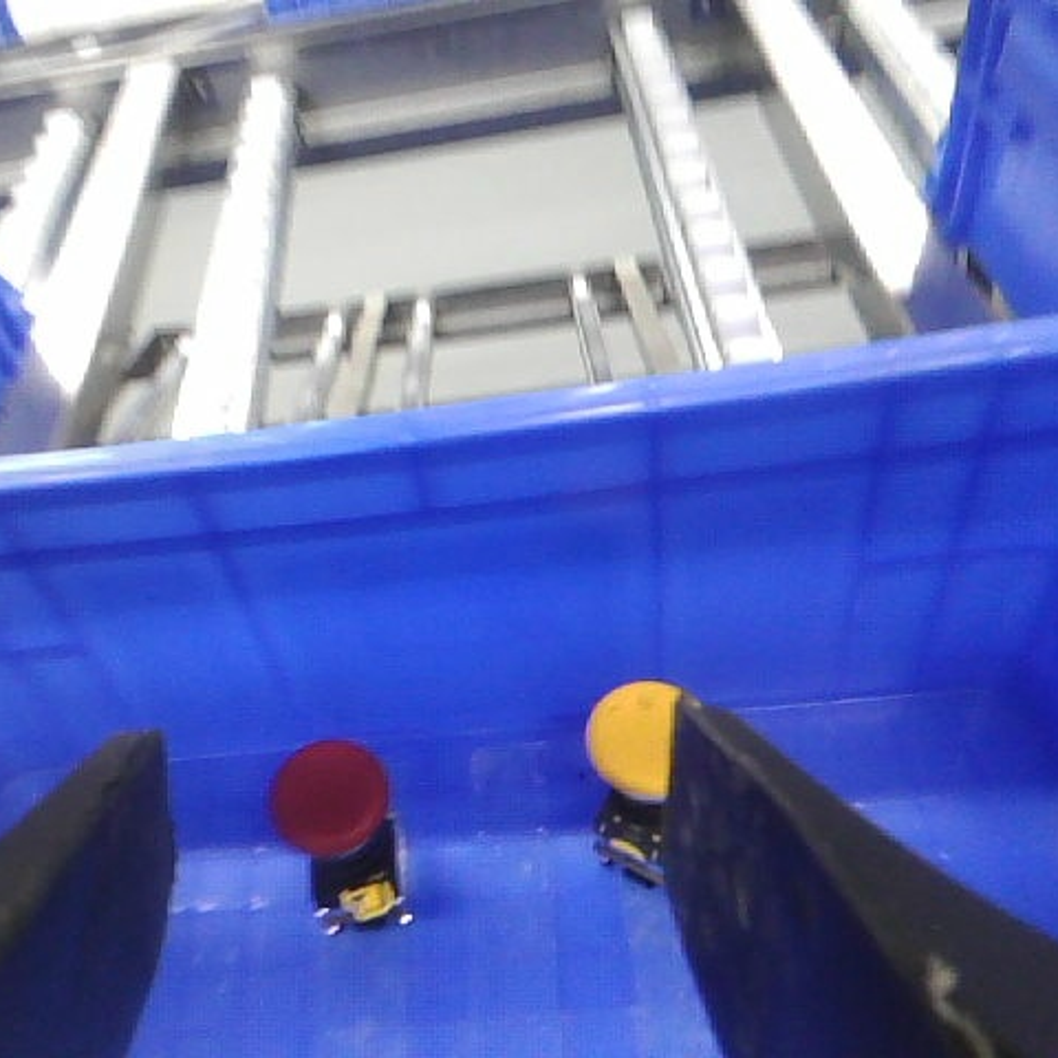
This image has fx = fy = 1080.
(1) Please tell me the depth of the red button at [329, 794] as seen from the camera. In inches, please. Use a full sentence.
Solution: Along the camera's viewing axis, the red button at [329, 794] is 13.3 in out.
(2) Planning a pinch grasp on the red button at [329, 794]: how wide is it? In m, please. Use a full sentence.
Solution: To fit around the red button at [329, 794], the fingers should spread 0.037 m.
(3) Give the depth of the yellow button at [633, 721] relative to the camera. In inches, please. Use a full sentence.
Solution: The yellow button at [633, 721] appears at a camera distance of 13.2 in.
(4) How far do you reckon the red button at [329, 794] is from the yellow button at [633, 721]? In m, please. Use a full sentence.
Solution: distance from the red button at [329, 794] to the yellow button at [633, 721] is roughly 0.097 m
